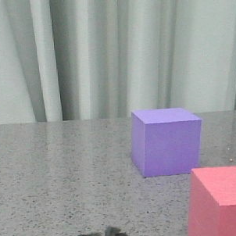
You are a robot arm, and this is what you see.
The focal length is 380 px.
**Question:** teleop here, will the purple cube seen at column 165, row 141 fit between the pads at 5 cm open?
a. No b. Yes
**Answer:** a. No

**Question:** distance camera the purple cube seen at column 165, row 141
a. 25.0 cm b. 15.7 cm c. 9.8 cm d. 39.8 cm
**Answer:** d. 39.8 cm

